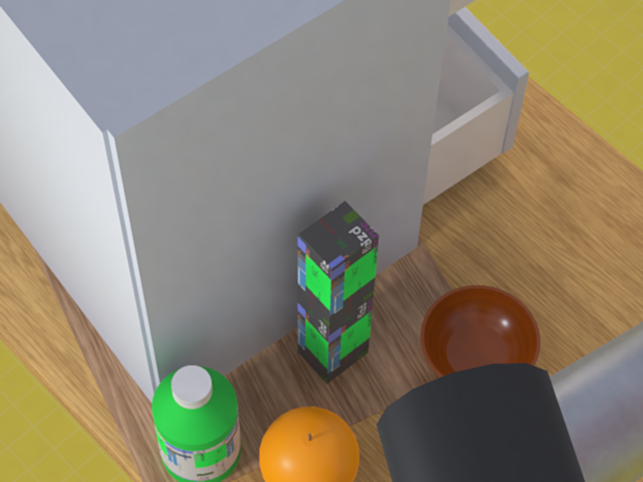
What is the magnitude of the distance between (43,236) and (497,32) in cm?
137.1

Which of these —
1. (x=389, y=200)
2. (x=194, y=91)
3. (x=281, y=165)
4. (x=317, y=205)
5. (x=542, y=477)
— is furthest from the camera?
(x=389, y=200)

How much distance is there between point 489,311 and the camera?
4.506ft

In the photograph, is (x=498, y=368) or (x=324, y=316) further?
(x=324, y=316)

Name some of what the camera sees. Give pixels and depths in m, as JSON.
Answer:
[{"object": "box", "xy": [335, 291], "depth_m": 1.207}]

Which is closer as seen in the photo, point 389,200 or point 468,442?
point 468,442

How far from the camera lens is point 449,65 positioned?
4.647ft

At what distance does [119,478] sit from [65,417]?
0.120 m

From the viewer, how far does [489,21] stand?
258.0 cm

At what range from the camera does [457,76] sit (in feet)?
4.643

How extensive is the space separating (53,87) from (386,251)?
444 mm

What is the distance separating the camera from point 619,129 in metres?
2.484

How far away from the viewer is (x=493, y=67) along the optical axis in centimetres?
136.7

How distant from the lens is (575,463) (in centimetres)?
86.3

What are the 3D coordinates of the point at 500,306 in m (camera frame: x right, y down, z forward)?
(0.152, 0.056, 1.369)

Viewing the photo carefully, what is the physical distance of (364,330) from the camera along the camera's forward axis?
1.318 m

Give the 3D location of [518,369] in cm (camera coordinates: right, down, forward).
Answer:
(10.7, 7.0, 87.0)

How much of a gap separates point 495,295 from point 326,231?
23.6cm
